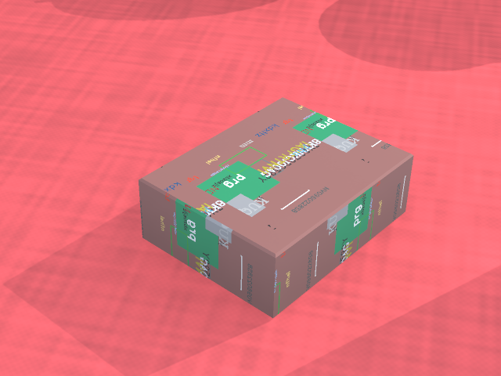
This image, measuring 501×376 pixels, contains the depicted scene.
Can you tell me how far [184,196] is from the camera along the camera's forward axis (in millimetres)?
303

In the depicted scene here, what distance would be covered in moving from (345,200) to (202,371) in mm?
76

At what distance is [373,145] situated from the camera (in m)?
0.331

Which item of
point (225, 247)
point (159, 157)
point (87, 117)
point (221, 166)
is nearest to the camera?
point (225, 247)

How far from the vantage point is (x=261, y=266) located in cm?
28.5

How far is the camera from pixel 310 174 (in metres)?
0.315

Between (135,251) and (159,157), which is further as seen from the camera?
(159,157)

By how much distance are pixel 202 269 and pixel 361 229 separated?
0.059m

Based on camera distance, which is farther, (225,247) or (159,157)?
(159,157)

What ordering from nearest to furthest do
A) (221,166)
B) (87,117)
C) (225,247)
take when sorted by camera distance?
(225,247) < (221,166) < (87,117)

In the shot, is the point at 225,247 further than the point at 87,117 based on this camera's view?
No

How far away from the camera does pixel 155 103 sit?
1.340 feet

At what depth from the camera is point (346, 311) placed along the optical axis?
298 mm

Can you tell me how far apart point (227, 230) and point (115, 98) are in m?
0.146

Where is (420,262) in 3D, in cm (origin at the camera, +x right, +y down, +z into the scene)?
(6.2, 2.7, 31.9)

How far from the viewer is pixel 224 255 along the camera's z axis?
0.296 meters

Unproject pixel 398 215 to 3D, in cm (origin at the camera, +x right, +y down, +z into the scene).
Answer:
(5.7, 1.1, 33.9)

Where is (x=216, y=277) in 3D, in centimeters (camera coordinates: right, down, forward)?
(-1.2, 3.1, 30.5)

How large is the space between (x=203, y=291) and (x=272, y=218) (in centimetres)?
3.7

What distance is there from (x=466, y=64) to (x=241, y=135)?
6.41 inches

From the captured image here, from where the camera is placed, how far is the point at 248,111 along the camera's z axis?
404 mm

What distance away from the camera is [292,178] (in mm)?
312
